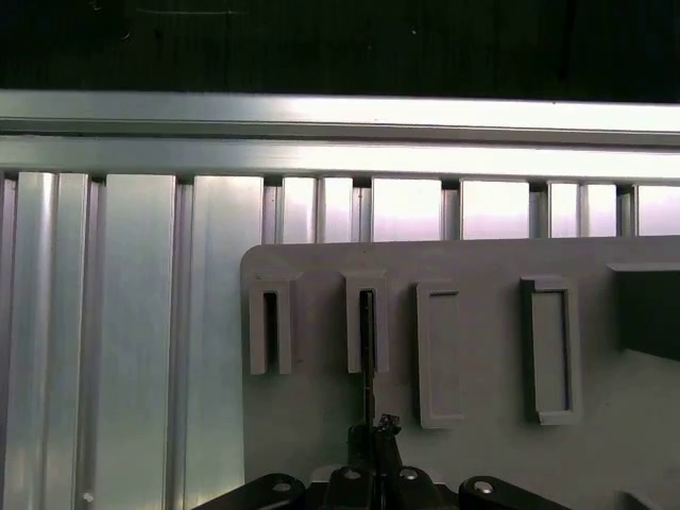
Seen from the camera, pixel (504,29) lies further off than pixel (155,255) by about 32.4 inches.
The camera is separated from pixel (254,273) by 7.1 inches.
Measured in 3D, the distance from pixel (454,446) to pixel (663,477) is 3.6 inches.
